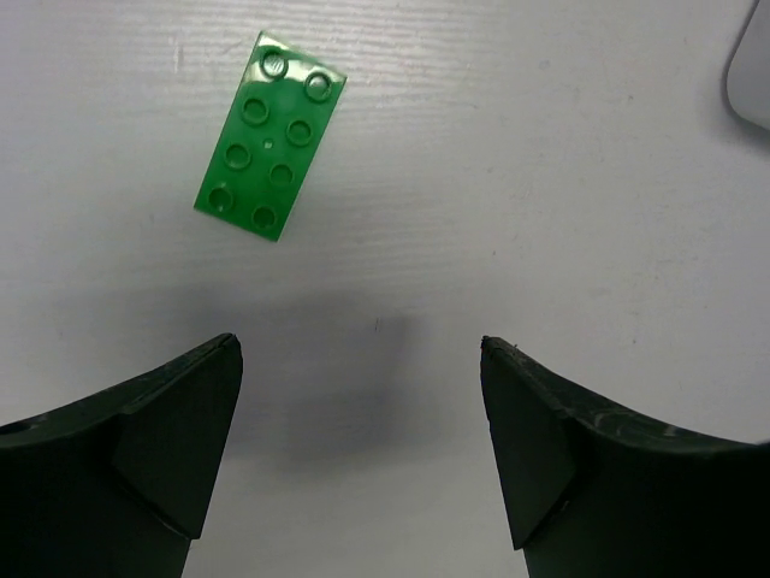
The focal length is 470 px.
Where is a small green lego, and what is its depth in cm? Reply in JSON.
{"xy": [286, 95], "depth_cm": 16.0}
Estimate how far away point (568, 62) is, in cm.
18.1
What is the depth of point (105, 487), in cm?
7.7
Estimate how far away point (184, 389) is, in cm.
10.7
